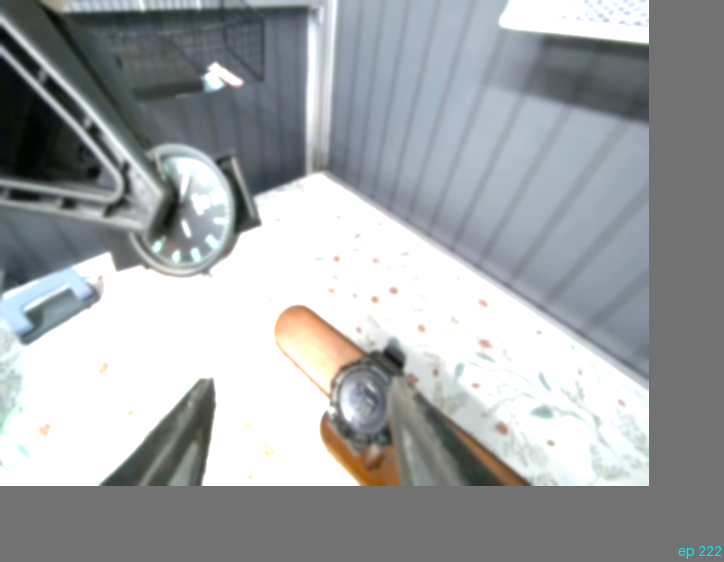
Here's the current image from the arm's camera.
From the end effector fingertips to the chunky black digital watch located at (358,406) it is 13.1 centimeters.
